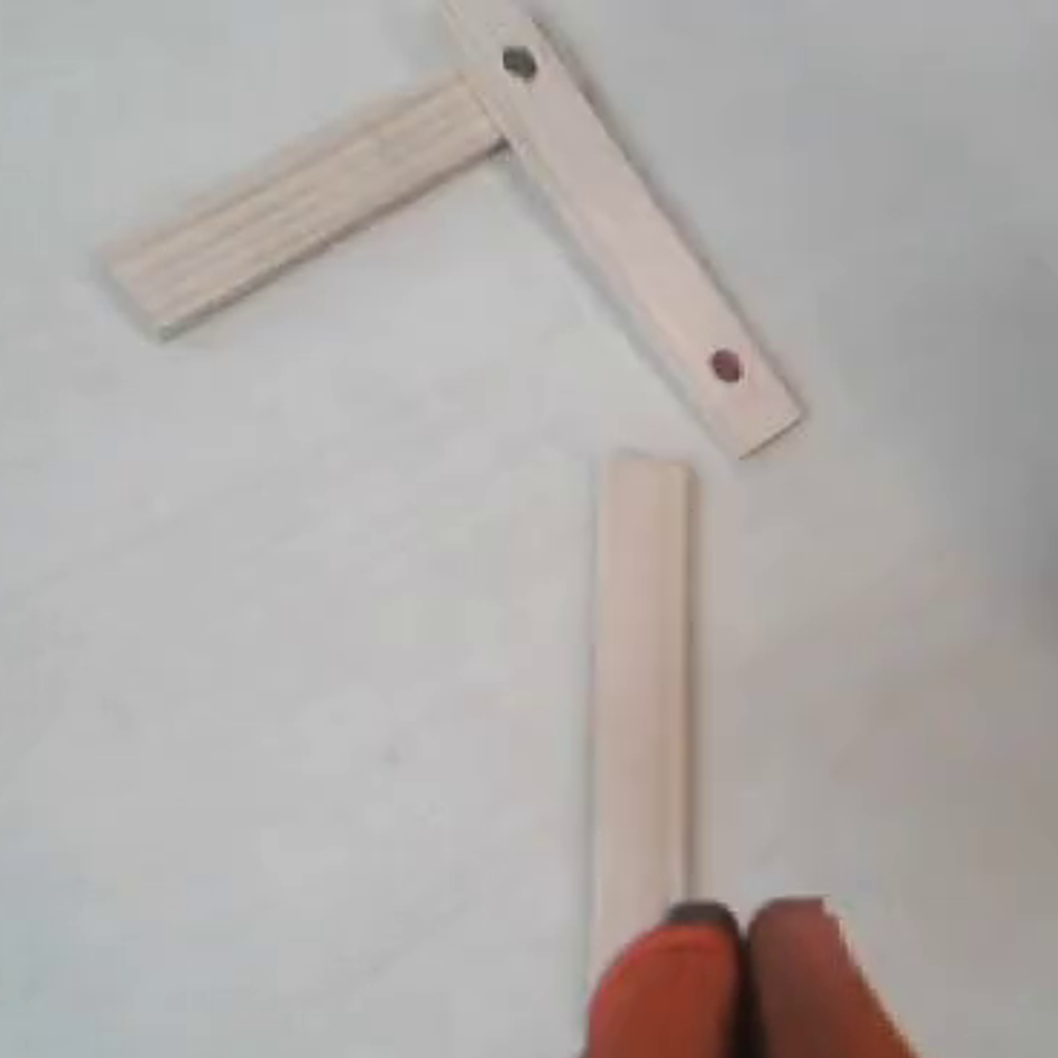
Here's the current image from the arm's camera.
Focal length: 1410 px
the pale strip @ (340, 179) physical width: 18 mm
